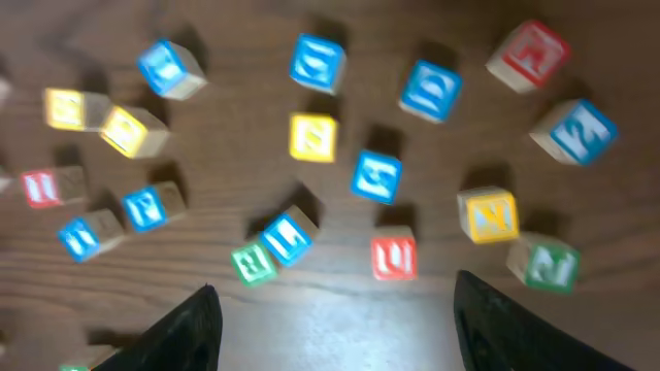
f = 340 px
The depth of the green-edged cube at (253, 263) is 26cm.
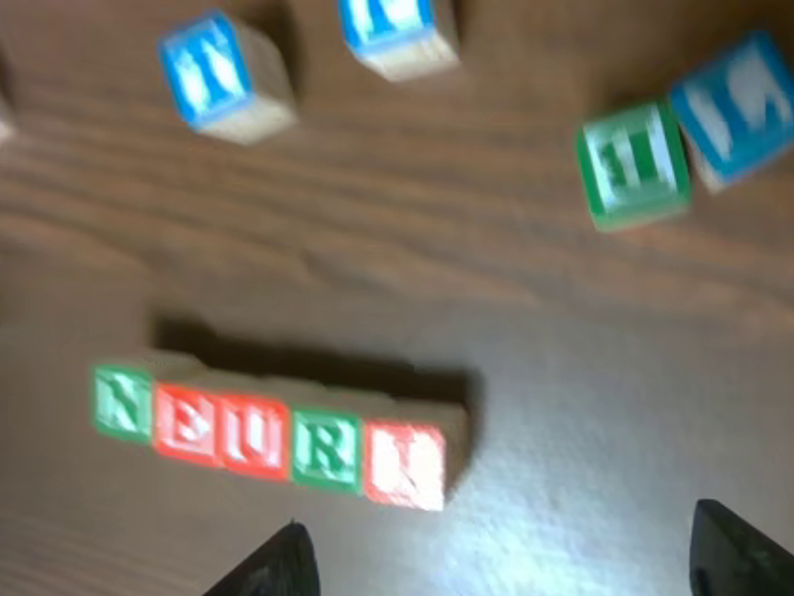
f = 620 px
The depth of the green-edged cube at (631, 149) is 18cm.
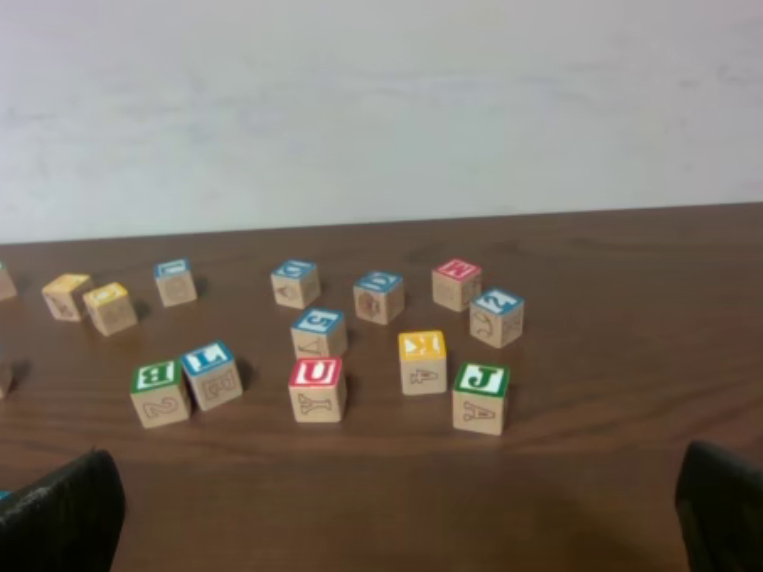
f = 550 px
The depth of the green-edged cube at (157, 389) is 34cm.
